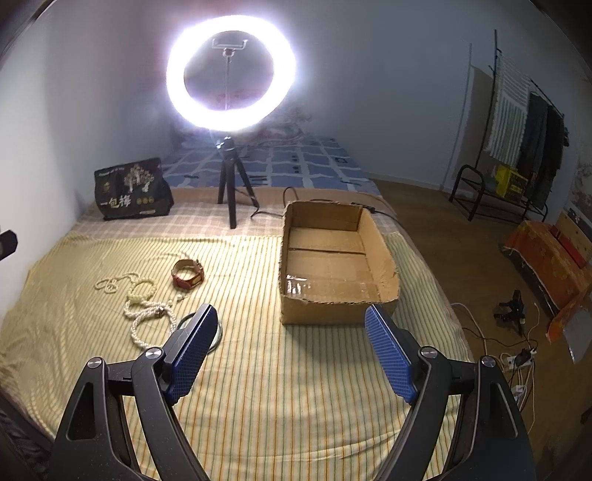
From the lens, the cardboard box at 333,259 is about 0.42 metres away.
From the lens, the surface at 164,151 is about 1.03 metres away.
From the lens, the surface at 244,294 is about 0.35 metres away.
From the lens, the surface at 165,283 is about 0.35 metres away.
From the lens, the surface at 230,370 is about 0.25 metres away.
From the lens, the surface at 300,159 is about 1.00 metres away.
